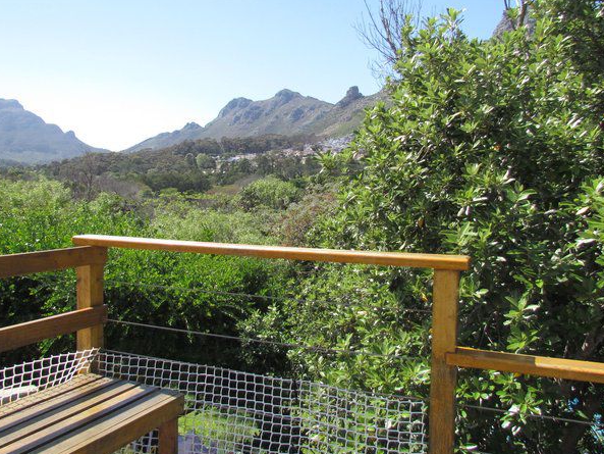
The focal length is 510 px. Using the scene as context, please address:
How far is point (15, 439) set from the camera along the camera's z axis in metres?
1.63

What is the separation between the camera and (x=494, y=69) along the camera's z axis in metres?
2.53

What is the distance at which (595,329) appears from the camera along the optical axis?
2211mm

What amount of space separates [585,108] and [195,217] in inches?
322

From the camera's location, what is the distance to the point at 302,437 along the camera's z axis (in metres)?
2.32

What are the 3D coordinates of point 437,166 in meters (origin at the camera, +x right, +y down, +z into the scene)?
(0.67, -0.30, 2.54)

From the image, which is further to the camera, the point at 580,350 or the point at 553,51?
the point at 553,51

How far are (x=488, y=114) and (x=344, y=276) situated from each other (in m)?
1.26

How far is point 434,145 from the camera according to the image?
8.31 feet

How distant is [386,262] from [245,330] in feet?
9.74

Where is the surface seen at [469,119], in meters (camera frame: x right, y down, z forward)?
(0.80, -0.52, 2.47)

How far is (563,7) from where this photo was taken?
9.78 ft

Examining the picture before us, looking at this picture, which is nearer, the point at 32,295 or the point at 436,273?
the point at 436,273

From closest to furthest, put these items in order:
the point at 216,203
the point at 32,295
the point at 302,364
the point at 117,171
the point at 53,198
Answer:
the point at 302,364 → the point at 32,295 → the point at 53,198 → the point at 216,203 → the point at 117,171

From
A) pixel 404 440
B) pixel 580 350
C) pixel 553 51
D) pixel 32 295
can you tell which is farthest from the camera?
pixel 32 295

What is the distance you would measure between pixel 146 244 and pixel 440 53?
5.78 ft

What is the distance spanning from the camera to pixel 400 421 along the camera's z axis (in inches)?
77.7

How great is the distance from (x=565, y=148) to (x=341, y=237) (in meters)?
1.20

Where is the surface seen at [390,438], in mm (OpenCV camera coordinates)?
(357, 849, 2088)

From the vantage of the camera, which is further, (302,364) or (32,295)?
(32,295)

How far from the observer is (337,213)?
2977 millimetres

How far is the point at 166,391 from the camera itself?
209 cm

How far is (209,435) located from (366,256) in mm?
1275
